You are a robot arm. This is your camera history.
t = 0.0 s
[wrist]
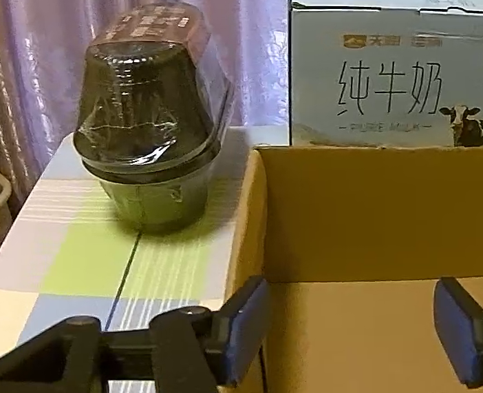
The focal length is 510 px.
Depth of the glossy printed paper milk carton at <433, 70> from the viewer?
16.0 inches.

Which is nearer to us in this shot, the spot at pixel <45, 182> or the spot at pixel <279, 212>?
The spot at pixel <279, 212>.

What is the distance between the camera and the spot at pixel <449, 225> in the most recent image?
14.5 inches.

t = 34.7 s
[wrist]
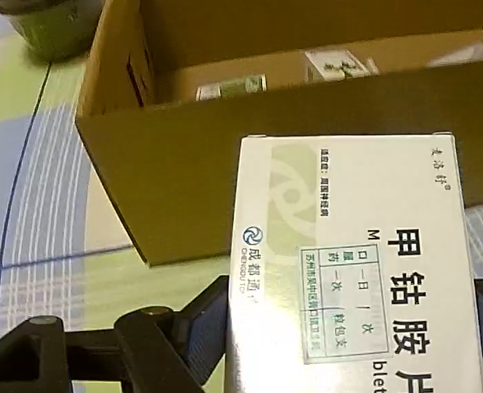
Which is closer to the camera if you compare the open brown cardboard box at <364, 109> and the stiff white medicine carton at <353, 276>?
The stiff white medicine carton.

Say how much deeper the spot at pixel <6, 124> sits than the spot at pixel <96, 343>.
14.5 inches.

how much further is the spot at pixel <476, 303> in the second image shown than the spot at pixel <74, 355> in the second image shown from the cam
1.4 inches.

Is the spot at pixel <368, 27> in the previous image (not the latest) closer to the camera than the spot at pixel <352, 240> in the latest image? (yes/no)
No.

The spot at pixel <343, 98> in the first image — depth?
16.9 inches.

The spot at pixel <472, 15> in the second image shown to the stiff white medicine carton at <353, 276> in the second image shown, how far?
16.3 inches.

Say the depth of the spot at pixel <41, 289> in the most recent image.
13.5 inches.

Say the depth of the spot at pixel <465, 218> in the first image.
14.3 inches.

